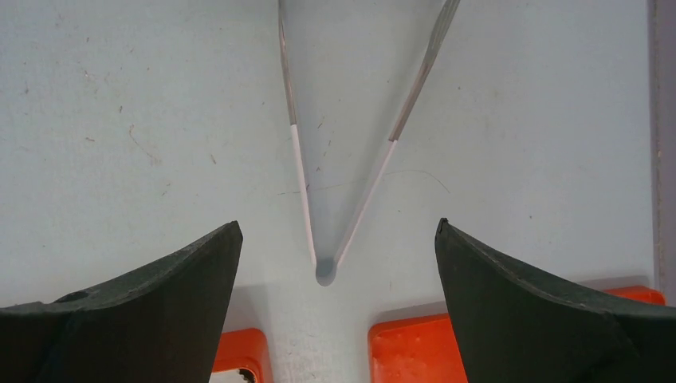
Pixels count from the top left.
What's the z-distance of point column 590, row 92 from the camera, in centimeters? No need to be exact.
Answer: 35
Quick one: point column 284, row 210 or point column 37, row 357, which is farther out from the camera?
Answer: point column 284, row 210
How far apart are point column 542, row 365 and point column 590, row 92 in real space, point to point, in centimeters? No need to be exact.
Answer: 38
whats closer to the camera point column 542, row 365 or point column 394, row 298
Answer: point column 542, row 365
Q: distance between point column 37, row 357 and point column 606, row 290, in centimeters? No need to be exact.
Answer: 46
